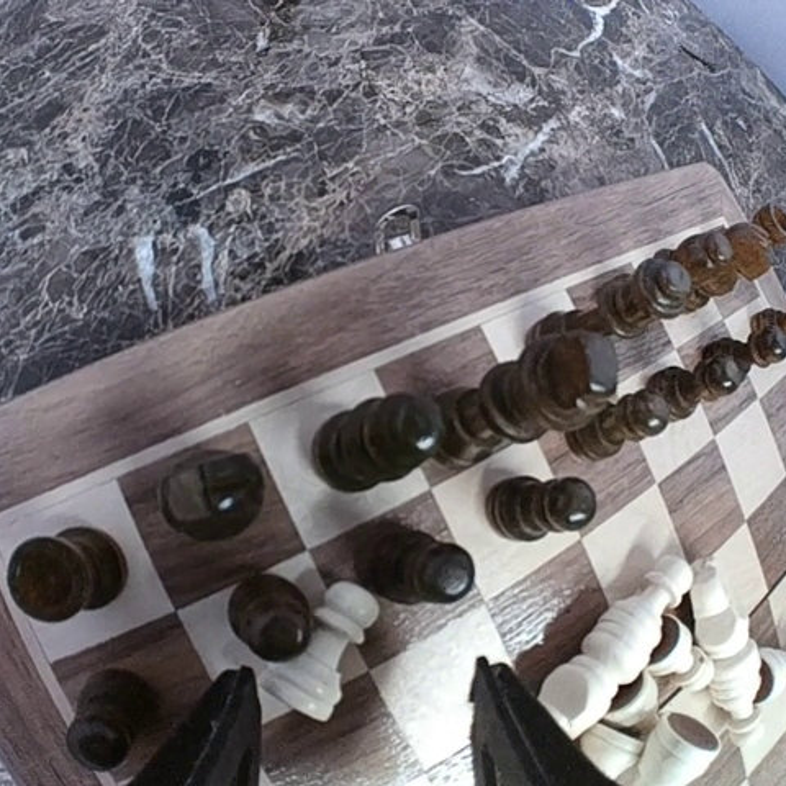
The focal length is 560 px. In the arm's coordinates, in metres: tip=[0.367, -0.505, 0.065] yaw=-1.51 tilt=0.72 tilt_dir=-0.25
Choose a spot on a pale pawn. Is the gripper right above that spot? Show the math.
Pale pawn: at (307, 683)
Where the gripper would land: (343, 672)
Gap right in the picture ≈ -0.010 m
Gap up in the picture ≈ 0.001 m
Picture right, in the arm's axes = (cos(yaw), sin(yaw)) = (cos(-1.51), sin(-1.51)) = (0.061, -0.998)
Picture up, in the arm's axes = (-sin(yaw), cos(yaw)) = (0.998, 0.061)
Move = gap right × picture right + gap up × picture up = -0.010 × (0.061, -0.998) + 0.001 × (0.998, 0.061) = (0.000, 0.010) m
Goal = tip + move = (0.367, -0.505) + (0.000, 0.010) = (0.367, -0.495) m
Length of the move = √(0.000² + 0.010²) = 0.010 m
Lined up (within 0.02 m)? 0.010 < 0.02, so yes
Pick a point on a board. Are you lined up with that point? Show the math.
Board: at (744, 483)
Where the gripper would land: (343, 672)
Gap right in the picture ≈ 0.130 m
Gap up in the picture ≈ 0.036 m
Picture right, in the arm's axes = (cos(yaw), sin(yaw)) = (cos(-1.51), sin(-1.51)) = (0.061, -0.998)
Picture up, in the arm's axes = (-sin(yaw), cos(yaw)) = (0.998, 0.061)
Move = gap right × picture right + gap up × picture up = 0.130 × (0.061, -0.998) + 0.036 × (0.998, 0.061) = (0.044, -0.128) m
Goal = tip + move = (0.367, -0.505) + (0.044, -0.128) = (0.411, -0.633) m
Length of the move = √(0.044² + (-0.128)²) = 0.135 m
Lined up (within 0.02 m)? 0.135 ≥ 0.02, so no
